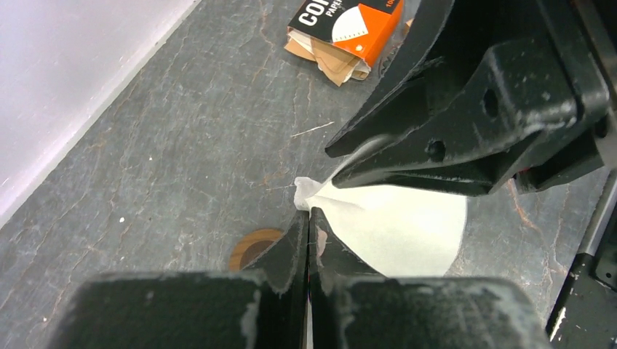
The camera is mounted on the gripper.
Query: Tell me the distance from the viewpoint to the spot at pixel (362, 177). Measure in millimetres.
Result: About 155 millimetres
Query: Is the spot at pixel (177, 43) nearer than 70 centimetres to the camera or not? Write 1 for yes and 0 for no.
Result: 1
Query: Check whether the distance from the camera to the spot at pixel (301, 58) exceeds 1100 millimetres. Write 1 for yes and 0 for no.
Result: 0
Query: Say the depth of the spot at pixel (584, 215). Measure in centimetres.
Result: About 41.8 centimetres
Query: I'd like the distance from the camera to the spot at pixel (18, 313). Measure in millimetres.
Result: About 425 millimetres
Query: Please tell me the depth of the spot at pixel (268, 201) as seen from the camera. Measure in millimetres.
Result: About 449 millimetres
